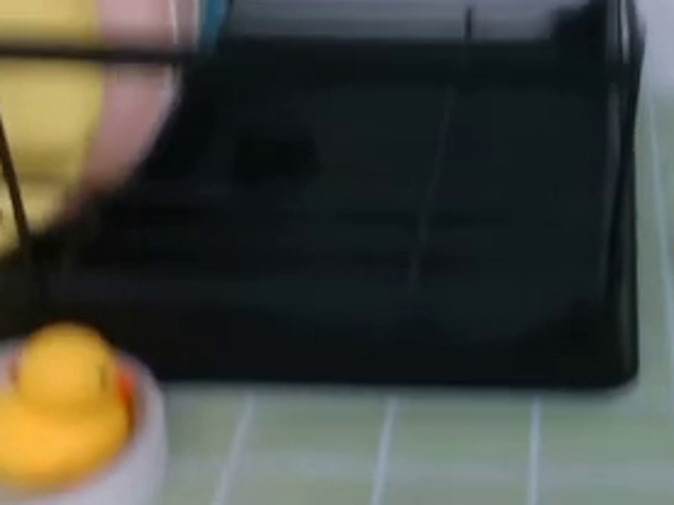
I'd like the distance from the camera to the spot at pixel [594, 430]. Give it in millimetres. Roughly is fine.
approx. 480 millimetres

depth from camera for the spot at pixel [531, 62]
Give it in millimetres. Roughly is fine.
approx. 436 millimetres

Which of the spot at pixel [589, 3] and the spot at pixel [133, 503] is the camera farther from?
the spot at pixel [589, 3]

What's the camera depth reading for the spot at pixel [372, 120] (millimetres)? Roughly is fine.
approx. 663 millimetres

Work out how far the spot at pixel [184, 462] is from the camera's viewpoint. Give it in millimetres. Roughly is fine.
approx. 481 millimetres

For the log: distance between the spot at pixel [594, 430] and the spot at pixel [589, 3] (millimetres)? Roughly is fine.
approx. 291 millimetres

